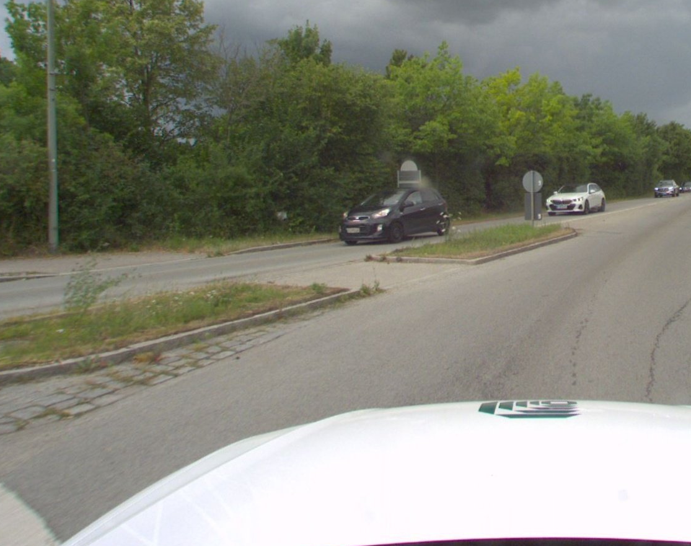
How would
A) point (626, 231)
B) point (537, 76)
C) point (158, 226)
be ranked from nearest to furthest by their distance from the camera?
point (626, 231) → point (158, 226) → point (537, 76)

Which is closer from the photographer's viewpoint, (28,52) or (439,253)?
(439,253)

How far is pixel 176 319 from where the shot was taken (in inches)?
261

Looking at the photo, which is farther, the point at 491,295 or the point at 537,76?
the point at 537,76

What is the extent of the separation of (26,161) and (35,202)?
1006mm

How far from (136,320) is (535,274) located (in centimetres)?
522

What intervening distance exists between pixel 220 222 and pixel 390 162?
9093 mm

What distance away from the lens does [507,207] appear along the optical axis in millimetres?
31500

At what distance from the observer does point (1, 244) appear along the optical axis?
15341 millimetres

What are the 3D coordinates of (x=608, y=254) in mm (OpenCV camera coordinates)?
(4886, -237, 10621)

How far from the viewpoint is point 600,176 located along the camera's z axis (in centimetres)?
4727

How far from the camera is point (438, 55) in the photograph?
25.7m

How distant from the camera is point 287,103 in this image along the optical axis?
807 inches

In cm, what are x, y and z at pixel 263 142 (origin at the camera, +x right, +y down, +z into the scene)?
(-215, -361, 1786)

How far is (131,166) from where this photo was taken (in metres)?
16.9

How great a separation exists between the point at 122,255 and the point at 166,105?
10.1 metres

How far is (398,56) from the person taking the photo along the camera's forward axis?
29884 mm

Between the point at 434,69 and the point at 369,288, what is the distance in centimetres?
1808

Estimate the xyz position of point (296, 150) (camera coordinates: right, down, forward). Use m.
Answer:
(-1.34, -3.62, 18.73)

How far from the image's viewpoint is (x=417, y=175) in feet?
77.7

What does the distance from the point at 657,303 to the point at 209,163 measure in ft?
48.4

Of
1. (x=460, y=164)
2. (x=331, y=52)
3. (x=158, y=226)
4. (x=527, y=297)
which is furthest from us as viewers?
(x=460, y=164)
